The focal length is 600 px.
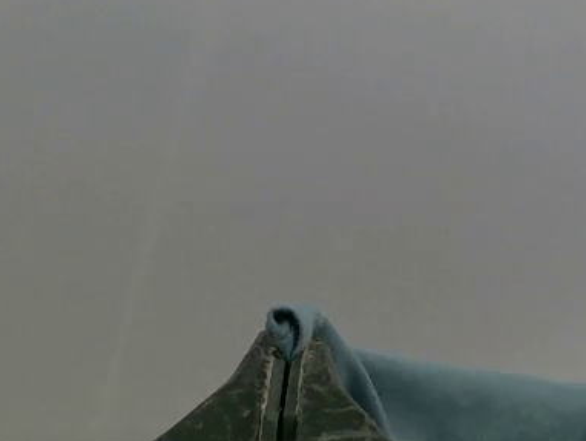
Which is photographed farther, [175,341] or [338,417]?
[175,341]

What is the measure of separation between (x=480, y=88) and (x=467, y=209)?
0.339 feet

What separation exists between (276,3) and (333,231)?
0.570ft

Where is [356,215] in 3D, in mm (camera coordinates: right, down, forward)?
(49, -3, 460)

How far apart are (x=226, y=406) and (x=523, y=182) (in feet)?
1.431

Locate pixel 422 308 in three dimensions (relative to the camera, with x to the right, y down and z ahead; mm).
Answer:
(118, 80, 539)

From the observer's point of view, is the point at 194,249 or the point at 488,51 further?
the point at 194,249

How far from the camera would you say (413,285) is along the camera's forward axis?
51.9cm

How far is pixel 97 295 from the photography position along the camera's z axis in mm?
446

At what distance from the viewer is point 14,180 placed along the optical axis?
380 mm

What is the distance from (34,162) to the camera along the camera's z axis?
1.234 ft

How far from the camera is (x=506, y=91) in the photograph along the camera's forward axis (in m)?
0.427

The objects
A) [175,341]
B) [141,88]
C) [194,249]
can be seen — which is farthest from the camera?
[175,341]

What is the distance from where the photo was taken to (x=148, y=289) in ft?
1.489

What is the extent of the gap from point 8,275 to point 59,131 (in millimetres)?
117

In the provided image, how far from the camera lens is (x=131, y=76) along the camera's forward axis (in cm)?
36.1

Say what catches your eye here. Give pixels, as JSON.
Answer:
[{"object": "dusty teal-blue soft cloth t-shirt", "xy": [574, 429]}]

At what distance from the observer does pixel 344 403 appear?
9.6 cm
